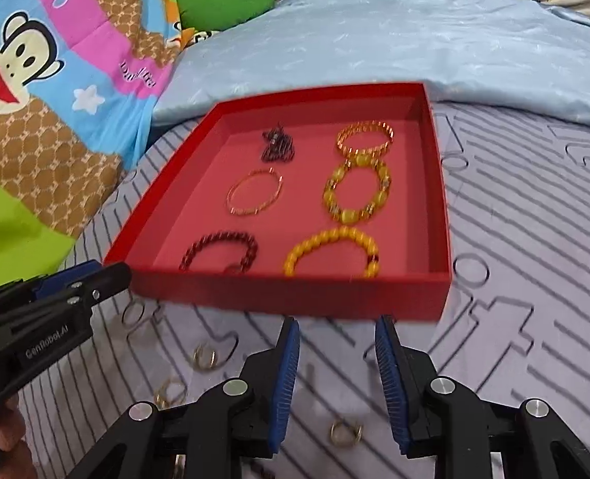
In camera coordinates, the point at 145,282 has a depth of 21.3 centimetres.
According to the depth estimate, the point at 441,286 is 13.8 centimetres from the camera.
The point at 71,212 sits 37.0 centimetres from the camera.
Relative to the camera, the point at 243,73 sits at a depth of 43.7 centimetres.
